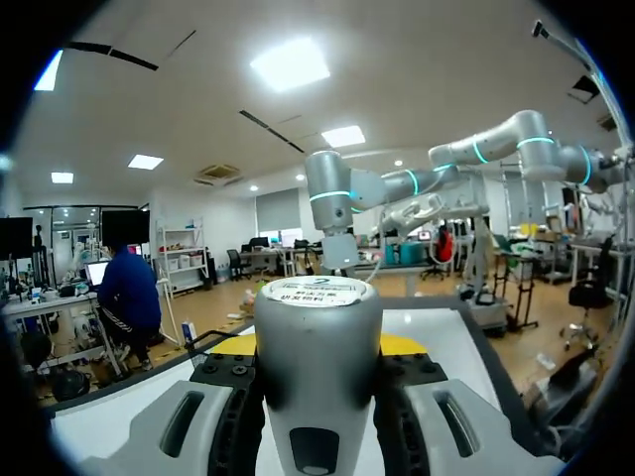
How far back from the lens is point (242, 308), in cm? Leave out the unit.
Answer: 265
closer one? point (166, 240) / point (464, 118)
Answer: point (464, 118)
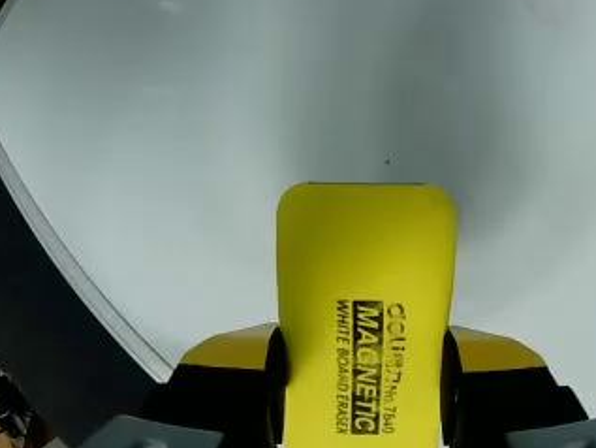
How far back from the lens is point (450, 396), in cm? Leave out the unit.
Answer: 8
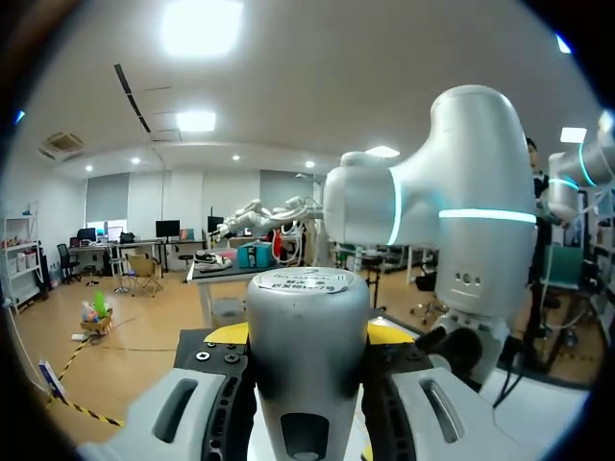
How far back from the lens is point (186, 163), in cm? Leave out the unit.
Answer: 380
